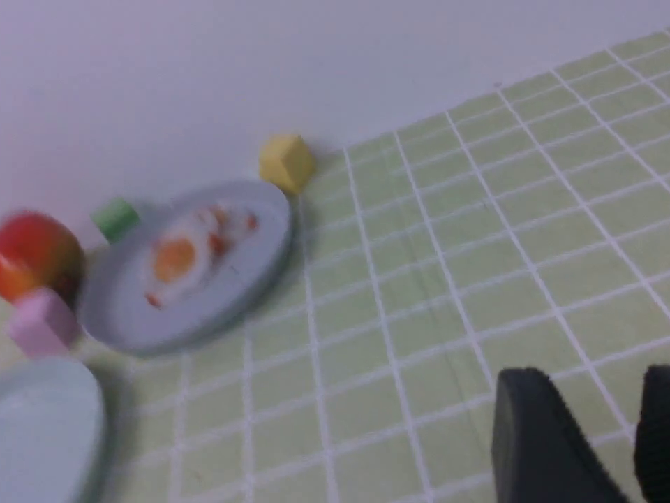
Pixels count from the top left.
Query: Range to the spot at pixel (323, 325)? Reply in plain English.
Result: Measured from the camera, the spot at pixel (323, 325) is 41 cm away.
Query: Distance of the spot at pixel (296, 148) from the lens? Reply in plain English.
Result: The scene depth at the spot at pixel (296, 148) is 55 cm.
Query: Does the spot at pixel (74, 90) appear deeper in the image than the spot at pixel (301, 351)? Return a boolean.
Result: True
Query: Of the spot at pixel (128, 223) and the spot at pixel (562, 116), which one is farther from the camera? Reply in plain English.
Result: Of the spot at pixel (562, 116) and the spot at pixel (128, 223), the one farther from the camera is the spot at pixel (128, 223).
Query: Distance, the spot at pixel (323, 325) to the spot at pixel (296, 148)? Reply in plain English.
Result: Going straight from the spot at pixel (323, 325) to the spot at pixel (296, 148) covers 20 cm.
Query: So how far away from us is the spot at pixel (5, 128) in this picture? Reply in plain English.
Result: Looking through the camera, the spot at pixel (5, 128) is about 56 cm away.
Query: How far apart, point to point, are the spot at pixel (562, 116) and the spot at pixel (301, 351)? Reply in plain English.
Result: Going straight from the spot at pixel (562, 116) to the spot at pixel (301, 351) covers 28 cm.
